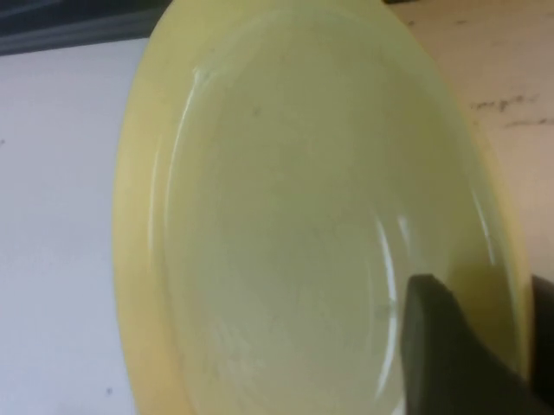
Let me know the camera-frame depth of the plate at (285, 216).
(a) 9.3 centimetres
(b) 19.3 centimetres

b

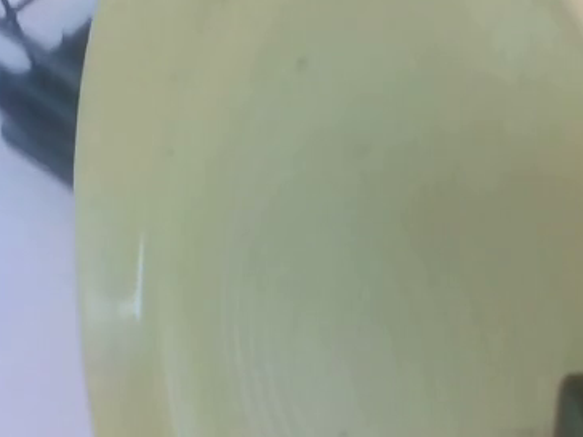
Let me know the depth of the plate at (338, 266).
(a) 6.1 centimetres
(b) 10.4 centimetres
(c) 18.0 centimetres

c

